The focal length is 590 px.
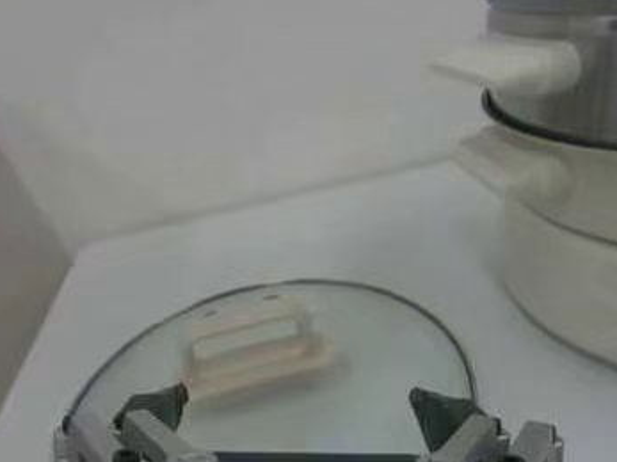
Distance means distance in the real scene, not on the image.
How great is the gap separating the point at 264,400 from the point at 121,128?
1.303 ft

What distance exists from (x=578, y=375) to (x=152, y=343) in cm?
31.2

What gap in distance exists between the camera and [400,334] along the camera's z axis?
16.98 inches

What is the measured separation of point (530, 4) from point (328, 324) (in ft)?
0.853

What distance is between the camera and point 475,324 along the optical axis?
0.430 metres

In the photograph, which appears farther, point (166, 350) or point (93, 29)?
point (93, 29)

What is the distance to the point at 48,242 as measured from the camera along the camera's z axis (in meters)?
0.704

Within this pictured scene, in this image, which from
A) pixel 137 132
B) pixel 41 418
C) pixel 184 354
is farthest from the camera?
pixel 137 132

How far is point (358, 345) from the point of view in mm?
427

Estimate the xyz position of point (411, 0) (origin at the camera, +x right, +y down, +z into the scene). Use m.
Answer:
(0.110, -0.246, 0.642)

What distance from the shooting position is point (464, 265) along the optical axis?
1.643 feet

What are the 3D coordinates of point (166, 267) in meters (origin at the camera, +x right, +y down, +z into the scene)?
(-0.147, 0.038, 0.594)

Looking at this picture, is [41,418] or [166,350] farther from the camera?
[166,350]

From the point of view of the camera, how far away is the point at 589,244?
0.342 m

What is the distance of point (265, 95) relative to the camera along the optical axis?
2.178 ft

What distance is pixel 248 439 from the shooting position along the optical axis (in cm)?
36.4

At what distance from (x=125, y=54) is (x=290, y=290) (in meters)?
0.327
